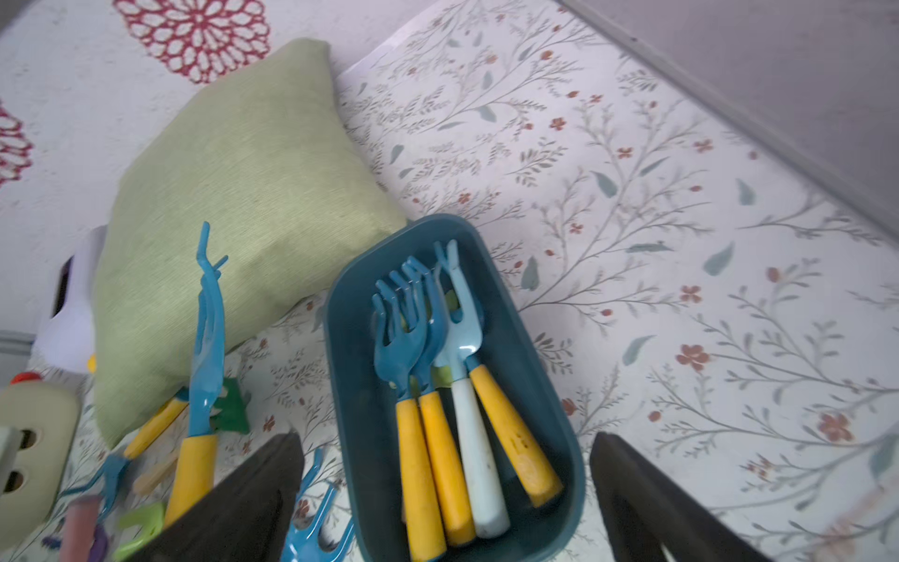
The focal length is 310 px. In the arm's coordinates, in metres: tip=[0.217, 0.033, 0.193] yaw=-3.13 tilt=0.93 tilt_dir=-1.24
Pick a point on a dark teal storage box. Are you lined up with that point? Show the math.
Dark teal storage box: pixel (541, 531)
Spot straight below the gripper: (536, 433)
Gap right in the image ≈ 0.002 m
Gap up in the image ≈ -0.052 m
Image right, in the arm's axes = (cos(yaw), sin(yaw)) = (cos(-3.13), sin(-3.13)) = (-1.000, -0.012)
Image up, in the arm's axes = (-sin(yaw), cos(yaw)) = (0.012, -1.000)
Move = gap right × image right + gap up × image up = 0.002 × (-1.000, -0.012) + (-0.052) × (0.012, -1.000) = (-0.003, 0.052) m
New position = tip + move = (0.217, 0.033) + (-0.003, 0.052) = (0.214, 0.085) m
Distance to move = √((-0.003)² + 0.052²) = 0.052 m
Lined up (within 0.02 m)? 0.052 ≥ 0.02, so no
